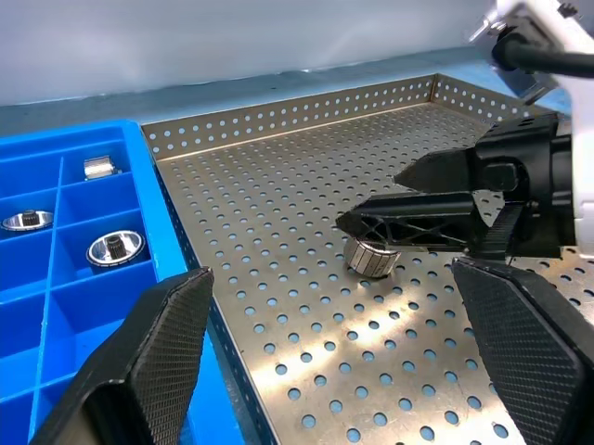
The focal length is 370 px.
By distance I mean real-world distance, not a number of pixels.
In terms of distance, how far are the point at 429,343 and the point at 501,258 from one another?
80mm

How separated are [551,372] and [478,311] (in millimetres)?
28

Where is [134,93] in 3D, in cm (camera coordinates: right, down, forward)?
(-23.3, -18.8, 52.0)

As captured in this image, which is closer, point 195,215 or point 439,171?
point 439,171

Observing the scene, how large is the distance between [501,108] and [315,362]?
1.274 ft

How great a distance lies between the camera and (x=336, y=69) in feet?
2.023

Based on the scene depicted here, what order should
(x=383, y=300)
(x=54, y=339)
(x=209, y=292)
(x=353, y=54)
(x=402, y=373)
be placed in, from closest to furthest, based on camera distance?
(x=209, y=292)
(x=54, y=339)
(x=402, y=373)
(x=383, y=300)
(x=353, y=54)

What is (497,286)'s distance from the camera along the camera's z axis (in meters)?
0.082

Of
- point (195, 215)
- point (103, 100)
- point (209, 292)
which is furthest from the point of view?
point (103, 100)

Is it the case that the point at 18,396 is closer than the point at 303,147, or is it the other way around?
the point at 18,396

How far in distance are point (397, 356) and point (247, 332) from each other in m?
0.084

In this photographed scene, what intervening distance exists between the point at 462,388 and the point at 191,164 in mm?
300

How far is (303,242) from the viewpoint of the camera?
0.276 metres

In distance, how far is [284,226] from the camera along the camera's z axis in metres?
0.292

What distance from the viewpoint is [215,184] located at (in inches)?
13.34

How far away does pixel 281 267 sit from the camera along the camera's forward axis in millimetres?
255

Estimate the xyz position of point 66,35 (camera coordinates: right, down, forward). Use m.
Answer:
(-0.291, -0.239, 0.457)

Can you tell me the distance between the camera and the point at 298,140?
0.417 m

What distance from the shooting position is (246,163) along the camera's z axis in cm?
37.1

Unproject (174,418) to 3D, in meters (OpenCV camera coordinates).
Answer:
(-0.025, 0.039, 0.074)

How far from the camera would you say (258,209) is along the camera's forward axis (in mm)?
309

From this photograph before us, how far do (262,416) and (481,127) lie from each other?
0.435 m

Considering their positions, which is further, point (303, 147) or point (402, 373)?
point (303, 147)
